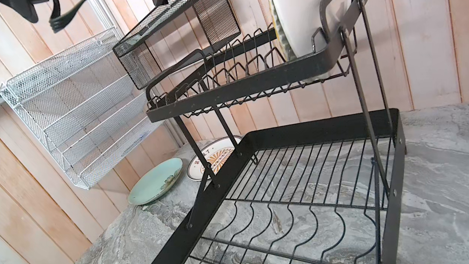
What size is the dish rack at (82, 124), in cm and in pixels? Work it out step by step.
True size ≈ 30.5 cm
Edge pixels: (40, 142), (125, 72)
Size in pixels = √((125 - 40)² + (142 - 72)²) = 110 px
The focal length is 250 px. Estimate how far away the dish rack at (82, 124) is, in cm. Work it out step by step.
Distance = focal length × true size / size in pixels = 250 × 30.5 / 110 = 69.3 cm
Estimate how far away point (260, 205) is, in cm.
47.0
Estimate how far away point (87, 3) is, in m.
0.81
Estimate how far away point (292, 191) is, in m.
0.46
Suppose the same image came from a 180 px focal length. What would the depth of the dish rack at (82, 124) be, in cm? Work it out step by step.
Distance = focal length × true size / size in pixels = 180 × 30.5 / 110 = 49.9 cm
